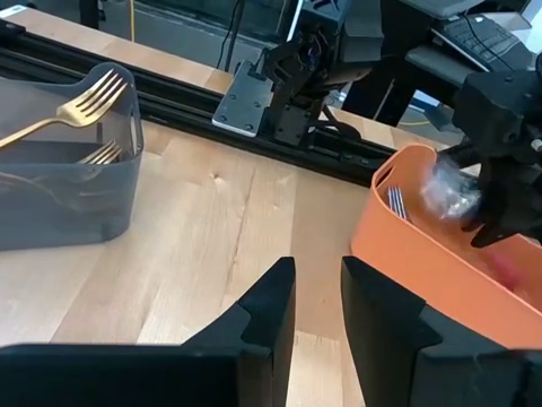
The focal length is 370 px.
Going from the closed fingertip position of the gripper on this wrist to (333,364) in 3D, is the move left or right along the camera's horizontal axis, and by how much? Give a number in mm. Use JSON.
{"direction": "right", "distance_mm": 31}

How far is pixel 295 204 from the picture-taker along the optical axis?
371mm

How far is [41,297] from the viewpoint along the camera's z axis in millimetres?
236

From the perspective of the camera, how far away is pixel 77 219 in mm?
257

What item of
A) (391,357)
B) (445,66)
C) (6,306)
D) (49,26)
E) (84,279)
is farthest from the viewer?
(445,66)

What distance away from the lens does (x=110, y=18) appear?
234.7 centimetres

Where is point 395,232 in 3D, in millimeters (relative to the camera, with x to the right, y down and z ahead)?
(96, 22, 279)

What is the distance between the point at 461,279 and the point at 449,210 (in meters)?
0.069

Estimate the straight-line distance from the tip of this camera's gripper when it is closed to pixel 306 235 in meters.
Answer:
0.235

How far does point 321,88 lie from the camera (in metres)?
0.363

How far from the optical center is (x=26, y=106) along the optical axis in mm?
318

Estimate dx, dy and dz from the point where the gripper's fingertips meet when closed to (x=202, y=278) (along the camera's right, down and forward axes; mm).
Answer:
(-65, 37, 170)

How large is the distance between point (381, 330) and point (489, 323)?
25.6 centimetres

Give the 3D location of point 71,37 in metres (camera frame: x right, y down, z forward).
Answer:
(-0.261, -0.217, 0.485)

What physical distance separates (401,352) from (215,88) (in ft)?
1.564

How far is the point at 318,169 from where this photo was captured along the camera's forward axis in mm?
417

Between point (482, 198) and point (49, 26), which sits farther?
point (49, 26)

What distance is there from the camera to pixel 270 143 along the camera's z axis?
40.6 cm

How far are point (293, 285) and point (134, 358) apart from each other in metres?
0.054

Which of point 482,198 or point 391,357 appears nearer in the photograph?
point 391,357

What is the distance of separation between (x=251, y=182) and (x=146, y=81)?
184 mm

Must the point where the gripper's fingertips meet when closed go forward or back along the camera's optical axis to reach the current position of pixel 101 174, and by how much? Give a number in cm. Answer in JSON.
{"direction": "forward", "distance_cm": 12.7}

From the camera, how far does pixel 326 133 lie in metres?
0.444

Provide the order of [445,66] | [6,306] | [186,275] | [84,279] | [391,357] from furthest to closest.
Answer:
[445,66] → [186,275] → [84,279] → [6,306] → [391,357]

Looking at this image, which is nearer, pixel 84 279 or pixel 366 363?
pixel 366 363

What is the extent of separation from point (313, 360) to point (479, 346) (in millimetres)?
217

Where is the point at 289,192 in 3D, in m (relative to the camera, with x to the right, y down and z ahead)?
(0.020, -0.011, 0.382)
